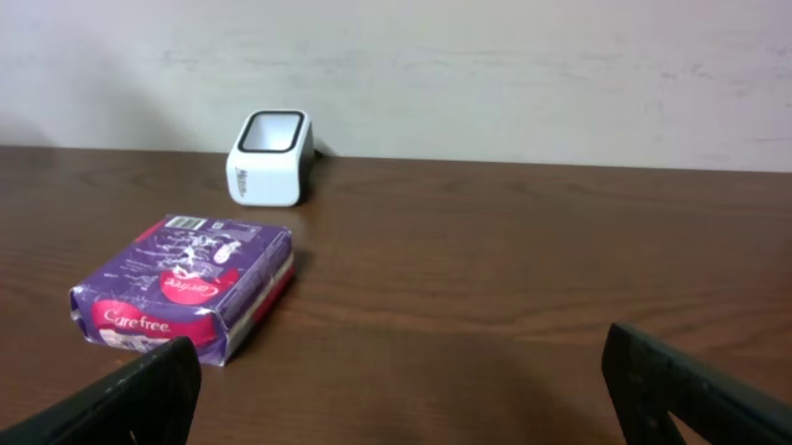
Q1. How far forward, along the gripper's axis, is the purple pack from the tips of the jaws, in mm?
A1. Depth-wise, along the approach, the purple pack lies in front of the fingers by 164 millimeters.

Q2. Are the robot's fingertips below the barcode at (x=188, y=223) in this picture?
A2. Yes.

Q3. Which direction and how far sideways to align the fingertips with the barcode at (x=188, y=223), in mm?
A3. In the left-right direction, the barcode at (x=188, y=223) is displaced from the claw by 180 millimeters to the left.

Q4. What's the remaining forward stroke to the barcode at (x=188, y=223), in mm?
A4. Along the gripper's pointing direction, the barcode at (x=188, y=223) lies ahead of the fingertips by 244 millimeters.

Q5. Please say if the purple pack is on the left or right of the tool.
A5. In this image, the purple pack sits on the gripper's left.

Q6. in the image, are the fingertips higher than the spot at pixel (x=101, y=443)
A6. Yes.

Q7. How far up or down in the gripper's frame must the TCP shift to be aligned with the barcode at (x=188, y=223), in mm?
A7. In the gripper frame, the vertical correction needed to align with the barcode at (x=188, y=223) is 76 millimeters down.

